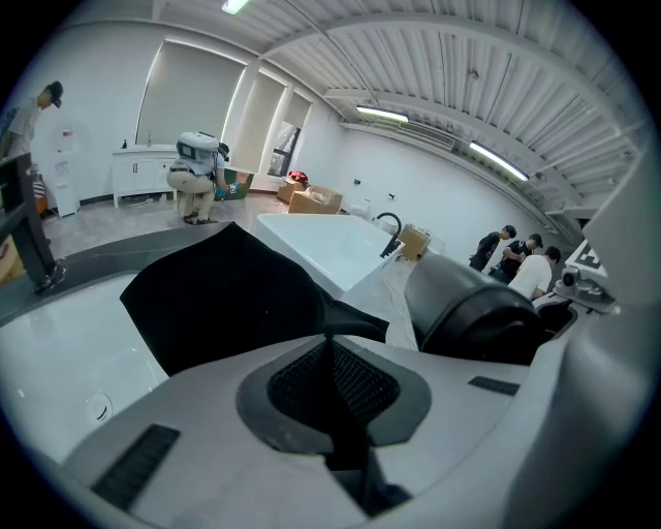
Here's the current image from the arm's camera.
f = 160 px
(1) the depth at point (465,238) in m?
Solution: 3.14
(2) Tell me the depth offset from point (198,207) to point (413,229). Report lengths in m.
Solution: 1.75
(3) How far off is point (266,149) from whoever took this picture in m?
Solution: 3.08
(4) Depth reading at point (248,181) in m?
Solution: 2.73
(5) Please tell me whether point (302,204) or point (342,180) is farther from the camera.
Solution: point (342,180)
